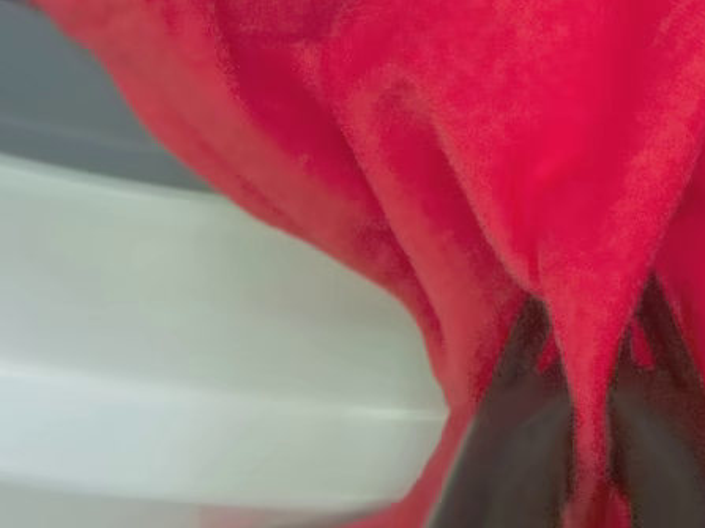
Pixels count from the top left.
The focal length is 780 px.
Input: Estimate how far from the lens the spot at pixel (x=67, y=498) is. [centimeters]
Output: I'd say 19.9 centimeters.
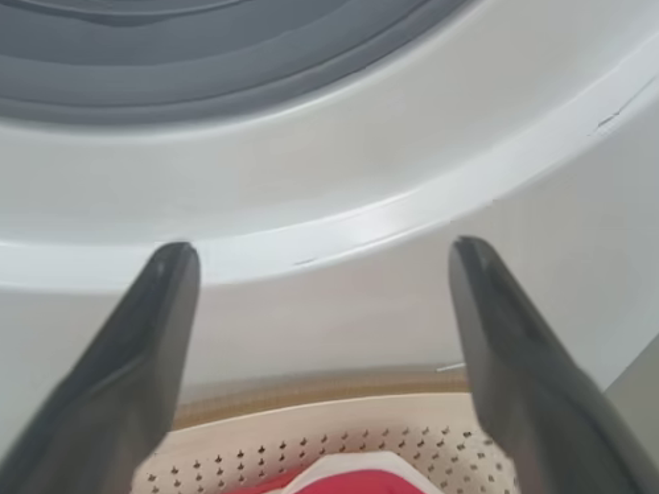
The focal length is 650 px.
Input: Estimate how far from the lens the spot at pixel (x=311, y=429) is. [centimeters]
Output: I'd say 38.6 centimeters.
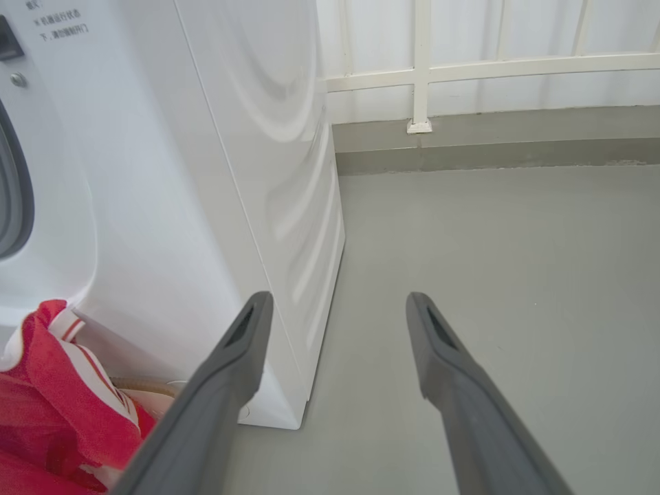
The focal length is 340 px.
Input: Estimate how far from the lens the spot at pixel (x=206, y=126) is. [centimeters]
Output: I'd say 22.2 centimeters.
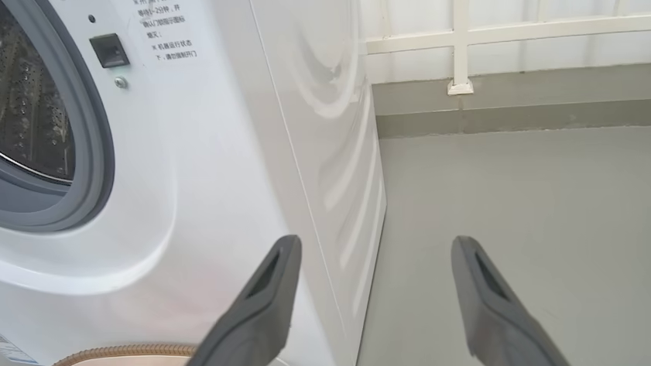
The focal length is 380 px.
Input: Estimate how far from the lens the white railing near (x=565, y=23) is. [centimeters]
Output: I'd say 89.1 centimeters.
